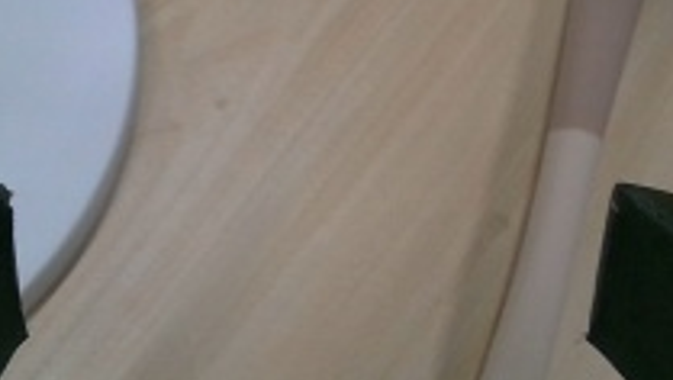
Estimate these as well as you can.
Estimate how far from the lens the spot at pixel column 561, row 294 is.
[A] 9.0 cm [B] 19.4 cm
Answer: B
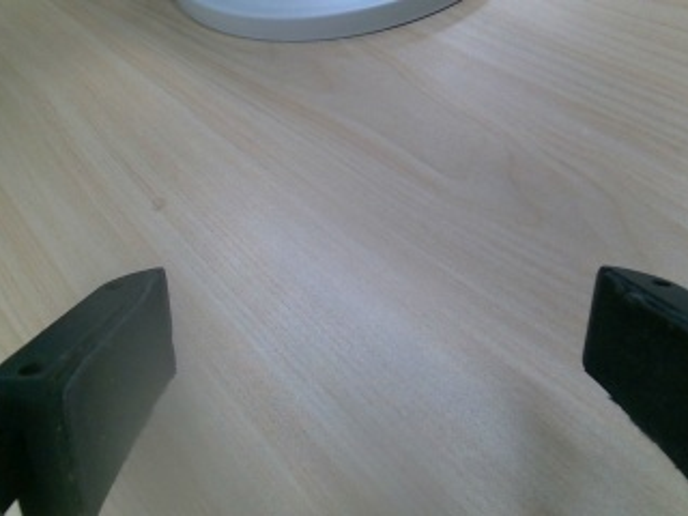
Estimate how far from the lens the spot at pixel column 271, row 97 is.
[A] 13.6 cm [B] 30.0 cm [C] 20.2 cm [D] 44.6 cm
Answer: C
